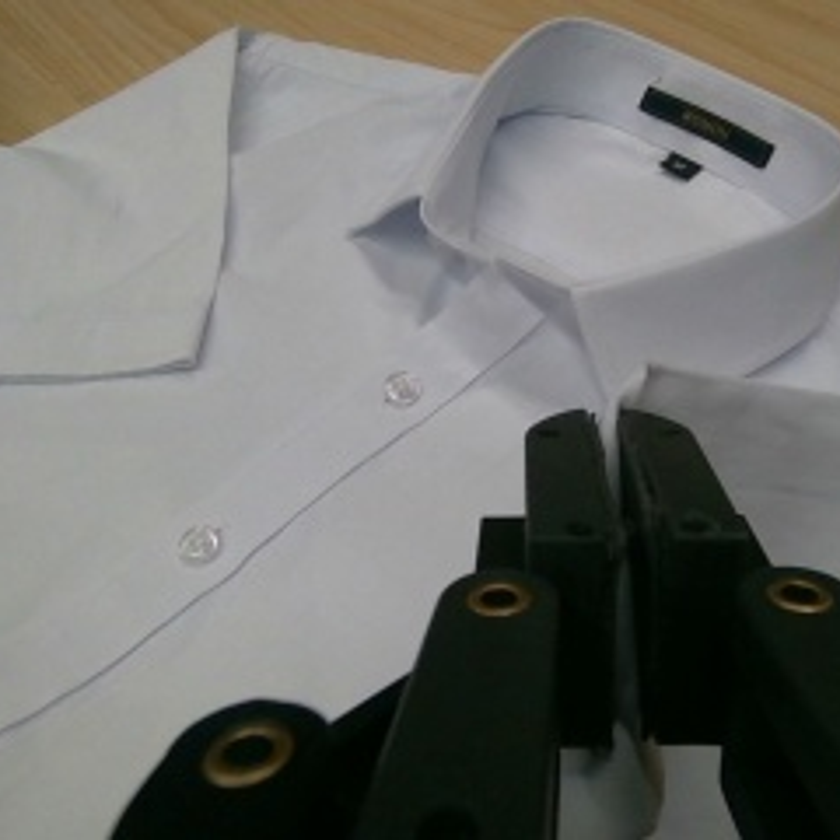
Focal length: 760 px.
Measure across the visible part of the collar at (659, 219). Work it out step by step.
Real span ≈ 14.4 cm
Edges: (471, 98), (818, 323)
Span in pixels = √((818 - 471)² + (323 - 98)²) = 414 px
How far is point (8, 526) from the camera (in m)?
0.219
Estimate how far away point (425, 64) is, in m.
0.354
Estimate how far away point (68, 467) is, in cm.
23.1
